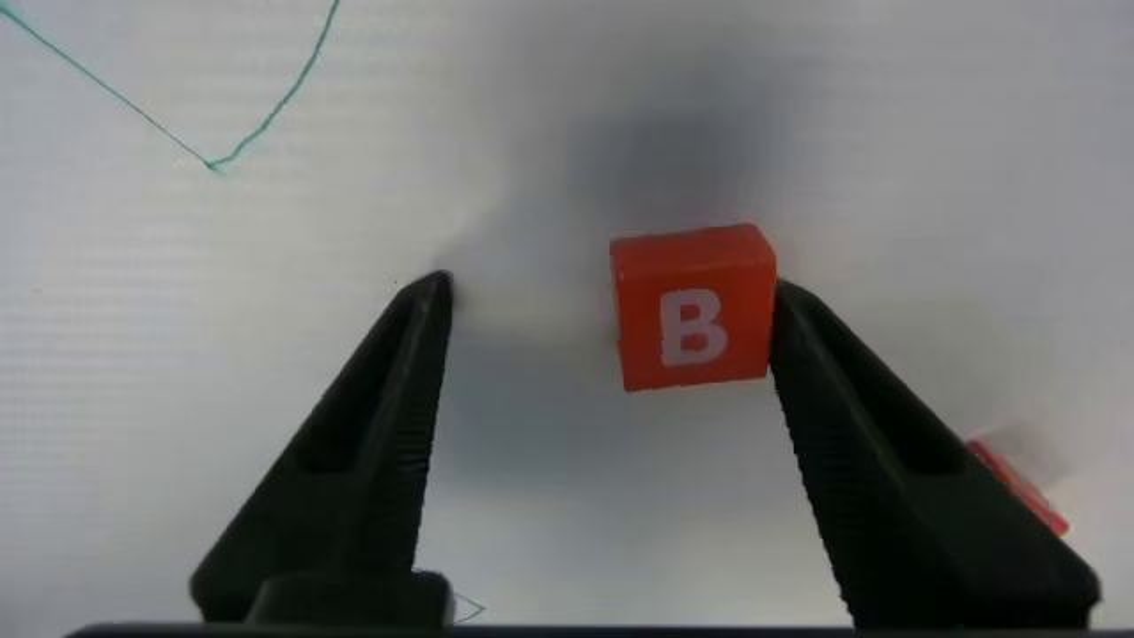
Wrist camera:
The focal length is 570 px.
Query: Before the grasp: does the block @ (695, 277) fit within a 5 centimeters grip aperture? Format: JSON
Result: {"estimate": true}
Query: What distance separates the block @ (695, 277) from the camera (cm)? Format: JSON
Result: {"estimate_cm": 10.6}
